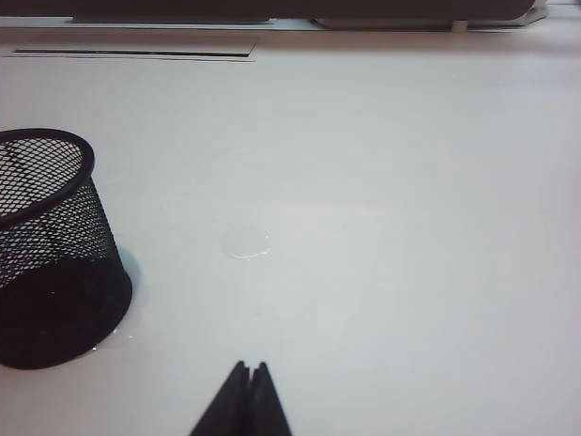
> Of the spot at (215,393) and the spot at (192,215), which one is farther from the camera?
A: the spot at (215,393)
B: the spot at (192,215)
B: the spot at (192,215)
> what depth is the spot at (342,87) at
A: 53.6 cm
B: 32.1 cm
A: 53.6 cm
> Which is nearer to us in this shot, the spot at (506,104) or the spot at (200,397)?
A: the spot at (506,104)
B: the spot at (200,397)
B: the spot at (200,397)
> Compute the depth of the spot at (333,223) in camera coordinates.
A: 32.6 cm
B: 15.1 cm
A: 32.6 cm
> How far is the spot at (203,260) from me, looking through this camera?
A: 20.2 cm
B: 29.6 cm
B: 29.6 cm
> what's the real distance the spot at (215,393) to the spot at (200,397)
0.8 cm
